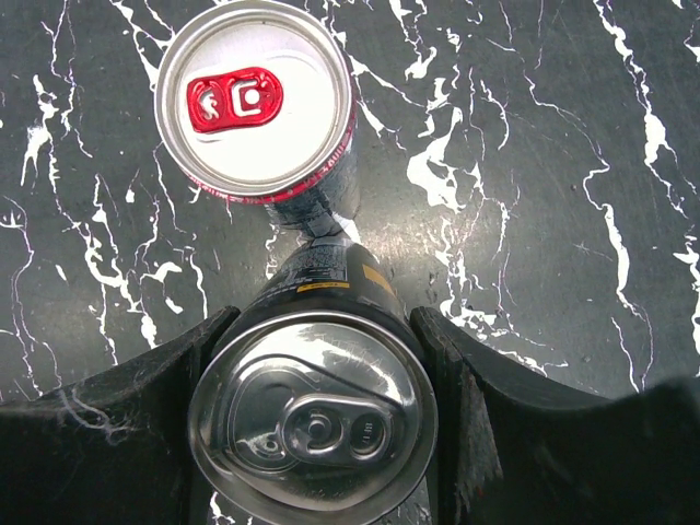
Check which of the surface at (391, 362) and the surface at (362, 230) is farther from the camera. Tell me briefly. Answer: The surface at (362, 230) lies farther out.
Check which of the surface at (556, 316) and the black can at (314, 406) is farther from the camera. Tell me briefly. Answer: The surface at (556, 316) lies farther out.
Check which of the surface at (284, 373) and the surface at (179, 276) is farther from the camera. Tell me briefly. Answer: The surface at (179, 276) lies farther out.
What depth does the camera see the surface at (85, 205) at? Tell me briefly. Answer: It's 24.7 cm away.
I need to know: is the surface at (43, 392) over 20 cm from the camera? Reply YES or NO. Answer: YES
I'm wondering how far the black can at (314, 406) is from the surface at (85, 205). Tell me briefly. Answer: 22.3 cm
